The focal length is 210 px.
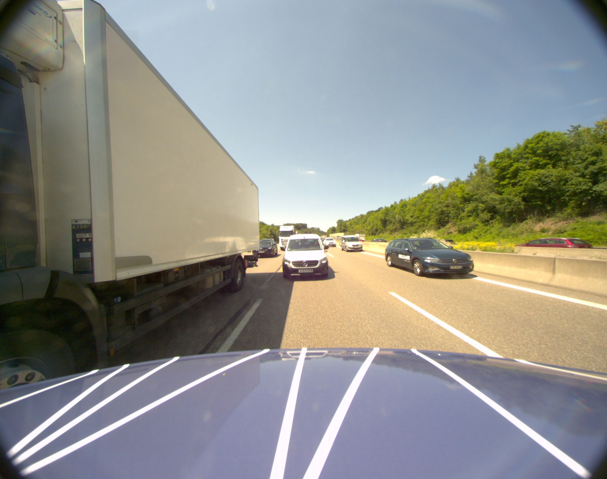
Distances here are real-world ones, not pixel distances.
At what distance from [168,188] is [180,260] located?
1.13m

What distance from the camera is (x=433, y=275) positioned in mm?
8609

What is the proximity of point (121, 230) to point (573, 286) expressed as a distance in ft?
30.9

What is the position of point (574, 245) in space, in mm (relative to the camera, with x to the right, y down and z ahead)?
(18336, 265, 14477)

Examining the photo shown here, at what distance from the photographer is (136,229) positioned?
2.56m

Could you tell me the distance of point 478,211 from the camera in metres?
44.1

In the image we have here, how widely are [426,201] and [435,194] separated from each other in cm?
688

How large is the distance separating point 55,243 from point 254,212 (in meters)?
6.79

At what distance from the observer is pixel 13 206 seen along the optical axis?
1.59m

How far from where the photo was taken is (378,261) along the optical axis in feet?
45.8

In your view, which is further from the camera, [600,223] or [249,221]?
[600,223]

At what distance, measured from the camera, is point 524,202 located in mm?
37576

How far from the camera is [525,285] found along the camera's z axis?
645cm

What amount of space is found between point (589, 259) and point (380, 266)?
23.5ft

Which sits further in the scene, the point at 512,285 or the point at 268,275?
the point at 268,275

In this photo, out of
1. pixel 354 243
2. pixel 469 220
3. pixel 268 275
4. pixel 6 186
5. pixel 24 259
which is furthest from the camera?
pixel 469 220

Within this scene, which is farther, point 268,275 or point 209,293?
point 268,275

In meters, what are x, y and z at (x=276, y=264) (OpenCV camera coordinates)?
(-1.88, 1.53, 14.47)

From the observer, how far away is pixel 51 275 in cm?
203

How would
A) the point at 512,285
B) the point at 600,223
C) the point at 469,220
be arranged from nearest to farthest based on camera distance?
1. the point at 512,285
2. the point at 600,223
3. the point at 469,220

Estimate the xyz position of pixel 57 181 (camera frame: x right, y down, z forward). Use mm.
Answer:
(-2382, -579, 2055)

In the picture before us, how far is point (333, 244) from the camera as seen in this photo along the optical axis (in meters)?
37.2

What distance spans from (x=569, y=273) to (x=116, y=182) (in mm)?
9557
